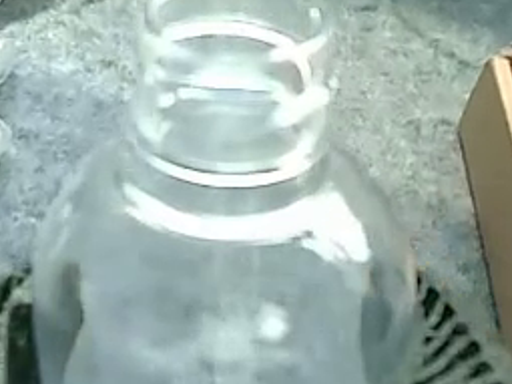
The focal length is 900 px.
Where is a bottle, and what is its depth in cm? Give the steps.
Position in the image: (229, 320)
Opposite edges: (35, 292), (414, 277)
Span in the image = √((414 − 35)² + (292 − 277)²) = 379 px
Physical span ≈ 4.7 cm
Distance from the camera = focal length × physical span ÷ span in the image = 900 × 4.7 ÷ 379 = 11.2 cm
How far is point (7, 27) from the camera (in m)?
0.334
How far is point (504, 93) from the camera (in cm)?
28.3
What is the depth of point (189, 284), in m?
0.105
